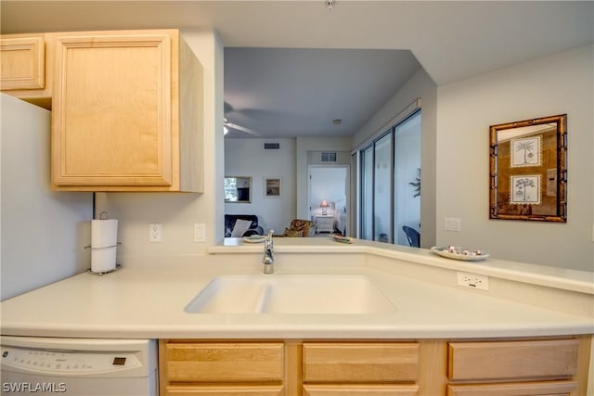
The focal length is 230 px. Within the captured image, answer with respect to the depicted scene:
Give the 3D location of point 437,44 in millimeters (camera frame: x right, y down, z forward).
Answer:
(1010, -1100, 1658)

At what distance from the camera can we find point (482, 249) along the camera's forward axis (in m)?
2.05

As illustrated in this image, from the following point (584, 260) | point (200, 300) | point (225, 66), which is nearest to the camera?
point (200, 300)

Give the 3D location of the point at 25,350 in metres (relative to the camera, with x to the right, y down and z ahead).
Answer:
(-0.96, 0.54, 0.82)

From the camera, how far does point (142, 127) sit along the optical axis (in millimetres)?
1147

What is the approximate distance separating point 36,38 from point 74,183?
2.47 ft

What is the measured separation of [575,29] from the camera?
1.48m

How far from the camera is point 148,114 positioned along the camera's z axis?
1.15m

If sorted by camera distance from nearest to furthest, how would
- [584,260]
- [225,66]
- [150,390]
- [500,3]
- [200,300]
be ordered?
1. [150,390]
2. [200,300]
3. [500,3]
4. [584,260]
5. [225,66]

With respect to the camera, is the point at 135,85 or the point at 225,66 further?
the point at 225,66

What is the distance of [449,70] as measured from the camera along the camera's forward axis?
1.96 metres

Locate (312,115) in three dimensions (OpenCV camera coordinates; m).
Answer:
(0.27, -1.47, 4.12)

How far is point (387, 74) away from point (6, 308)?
340 cm

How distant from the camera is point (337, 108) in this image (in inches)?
151

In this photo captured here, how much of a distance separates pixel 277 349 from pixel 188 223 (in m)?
1.02

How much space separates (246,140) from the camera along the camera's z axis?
18.9 ft

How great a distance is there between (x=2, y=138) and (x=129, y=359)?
3.56 feet

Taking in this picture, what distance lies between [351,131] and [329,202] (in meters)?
2.90

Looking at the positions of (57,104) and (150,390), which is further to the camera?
(57,104)

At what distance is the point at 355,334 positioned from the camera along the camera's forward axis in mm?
812

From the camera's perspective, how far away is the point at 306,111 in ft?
12.9

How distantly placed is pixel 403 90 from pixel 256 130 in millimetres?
3084
